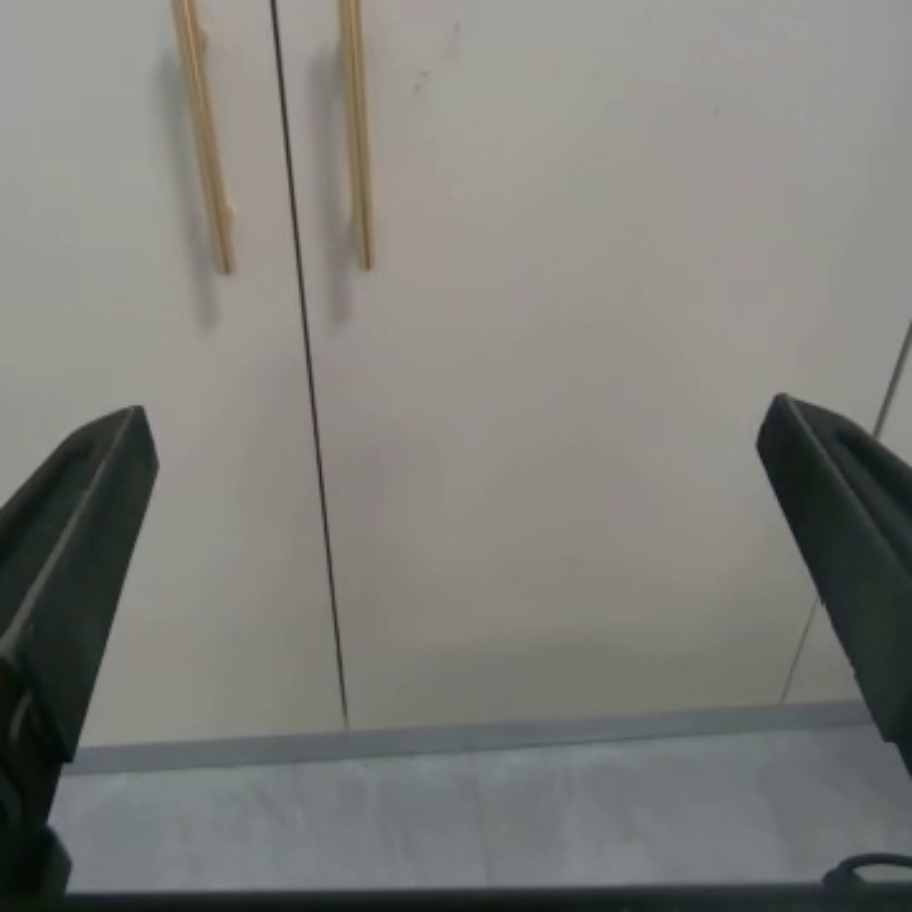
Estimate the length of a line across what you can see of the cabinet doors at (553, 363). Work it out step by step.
Real size ≈ 39.6 cm
Edge pixels: (315, 363), (893, 363)
Size in the image = 893 - 315 = 578 px
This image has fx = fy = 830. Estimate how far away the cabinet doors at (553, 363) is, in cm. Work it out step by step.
Distance = focal length * real size / size in the image = 830 * 39.6 / 578 = 56.9 cm
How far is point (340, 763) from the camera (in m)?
0.83
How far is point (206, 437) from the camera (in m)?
0.56
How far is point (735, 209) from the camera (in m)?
0.49
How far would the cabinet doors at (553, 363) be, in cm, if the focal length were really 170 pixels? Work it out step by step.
Distance = focal length * real size / size in the image = 170 * 39.6 / 578 = 11.6 cm
